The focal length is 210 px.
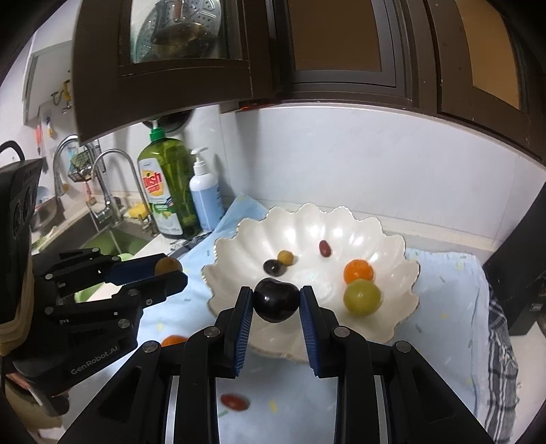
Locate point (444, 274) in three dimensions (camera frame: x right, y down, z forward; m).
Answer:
(0.284, 0.066, 0.267)

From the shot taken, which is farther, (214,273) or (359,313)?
(214,273)

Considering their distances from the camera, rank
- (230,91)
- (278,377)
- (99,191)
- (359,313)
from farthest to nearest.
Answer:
(99,191) > (230,91) > (359,313) > (278,377)

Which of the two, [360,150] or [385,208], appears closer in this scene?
[360,150]

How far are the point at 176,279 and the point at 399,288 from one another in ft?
0.814

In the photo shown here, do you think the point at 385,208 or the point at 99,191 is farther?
the point at 99,191

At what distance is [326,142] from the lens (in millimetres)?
317

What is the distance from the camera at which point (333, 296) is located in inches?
11.03

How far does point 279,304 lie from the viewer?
4.34 inches

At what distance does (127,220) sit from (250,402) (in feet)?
2.254

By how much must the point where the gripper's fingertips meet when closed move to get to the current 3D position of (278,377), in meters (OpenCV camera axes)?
(0.002, 0.121, 0.065)

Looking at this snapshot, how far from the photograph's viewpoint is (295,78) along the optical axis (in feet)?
1.264

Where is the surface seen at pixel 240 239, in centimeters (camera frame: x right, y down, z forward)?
(-5.7, 0.7, 33.5)

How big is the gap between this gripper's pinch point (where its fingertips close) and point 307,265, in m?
0.215

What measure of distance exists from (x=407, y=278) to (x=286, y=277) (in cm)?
17.8

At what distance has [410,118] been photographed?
235mm

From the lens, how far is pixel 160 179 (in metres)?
0.357

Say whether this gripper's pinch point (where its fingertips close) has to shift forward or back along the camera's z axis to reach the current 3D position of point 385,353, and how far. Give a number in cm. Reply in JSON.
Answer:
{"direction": "back", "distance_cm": 6.5}

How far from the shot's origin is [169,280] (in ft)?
0.440

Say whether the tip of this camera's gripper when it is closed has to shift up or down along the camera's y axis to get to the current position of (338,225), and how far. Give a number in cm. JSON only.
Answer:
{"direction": "up", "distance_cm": 5.3}

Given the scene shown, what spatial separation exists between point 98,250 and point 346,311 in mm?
285

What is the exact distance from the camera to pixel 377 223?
1.038ft

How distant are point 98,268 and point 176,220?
1.017 feet

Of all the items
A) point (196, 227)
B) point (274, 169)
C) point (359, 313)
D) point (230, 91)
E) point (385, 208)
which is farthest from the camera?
point (196, 227)

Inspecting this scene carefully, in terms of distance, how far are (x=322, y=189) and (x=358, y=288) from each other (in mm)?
198

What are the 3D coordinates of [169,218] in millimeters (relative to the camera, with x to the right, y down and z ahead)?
(-229, -35, 410)

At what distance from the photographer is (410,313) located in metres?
0.173
